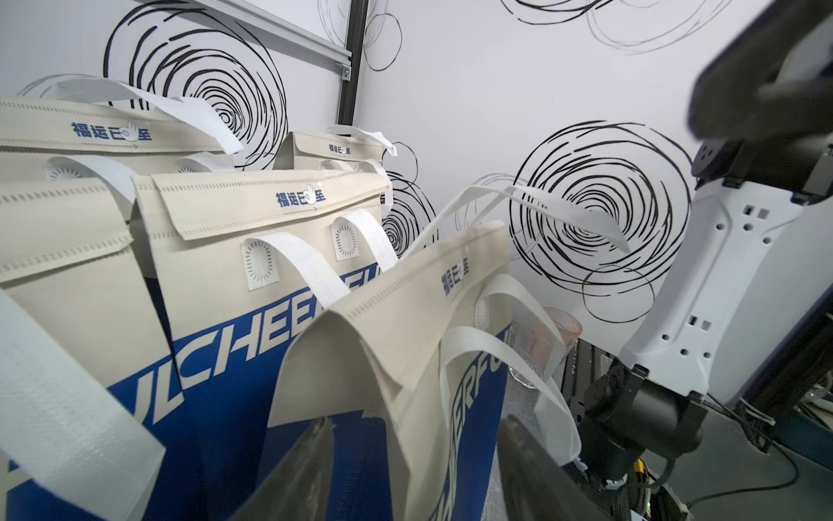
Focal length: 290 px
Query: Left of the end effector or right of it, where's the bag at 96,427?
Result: The answer is left.
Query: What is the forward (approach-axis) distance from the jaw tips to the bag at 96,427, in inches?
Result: Looks like 0.2 in.
